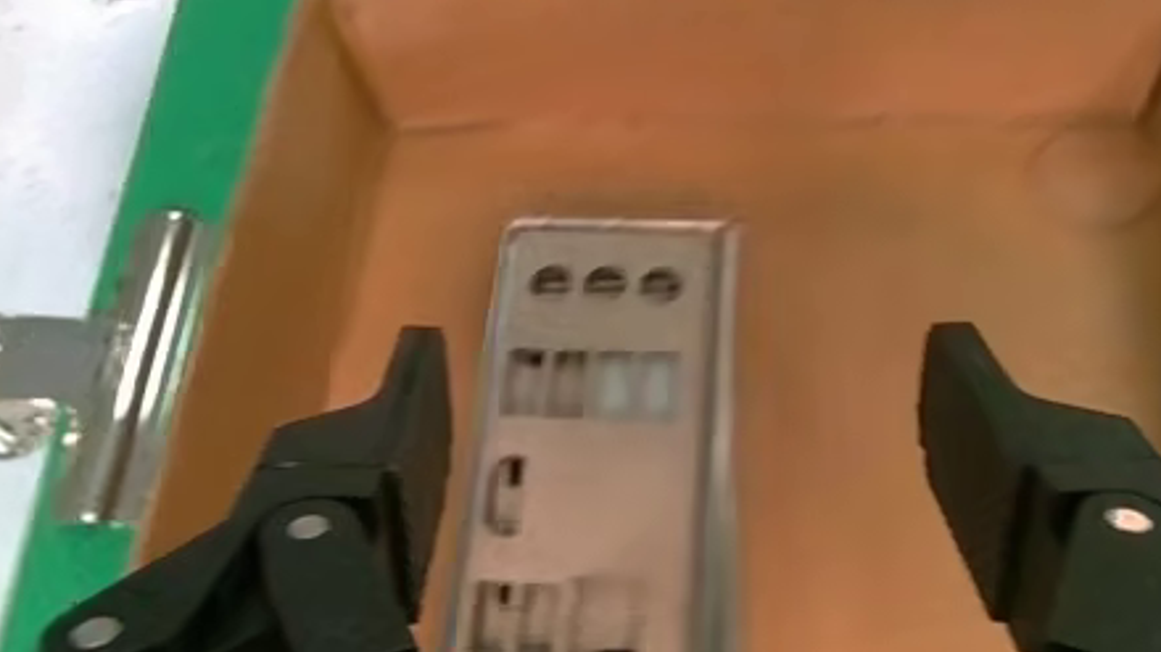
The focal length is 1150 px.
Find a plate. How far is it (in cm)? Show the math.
Location: (610, 471)
Edge pixels: (458, 545), (733, 547)
Size in the image = √((733 - 458)² + (547 - 545)²) = 275 px
Real size ≈ 5.0 cm
Depth = focal length · real size / size in the image = 1150 · 5.0 / 275 = 20.9 cm
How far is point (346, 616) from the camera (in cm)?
10.1
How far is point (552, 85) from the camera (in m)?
0.259
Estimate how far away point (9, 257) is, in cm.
40.6
